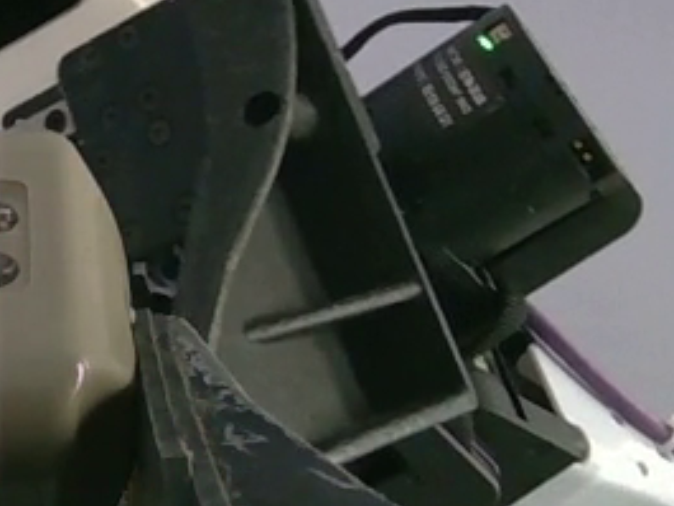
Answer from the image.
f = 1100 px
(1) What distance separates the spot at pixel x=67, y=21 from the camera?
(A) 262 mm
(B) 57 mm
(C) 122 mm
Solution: A
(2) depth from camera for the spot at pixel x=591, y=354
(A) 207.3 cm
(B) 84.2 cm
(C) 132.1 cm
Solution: B
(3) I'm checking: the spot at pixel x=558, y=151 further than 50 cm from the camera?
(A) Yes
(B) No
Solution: B
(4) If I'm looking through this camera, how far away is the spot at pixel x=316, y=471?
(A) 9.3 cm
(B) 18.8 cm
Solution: A
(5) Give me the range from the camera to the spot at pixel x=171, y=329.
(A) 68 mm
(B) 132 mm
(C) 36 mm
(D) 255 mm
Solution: B
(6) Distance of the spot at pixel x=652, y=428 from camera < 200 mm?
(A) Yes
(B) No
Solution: B
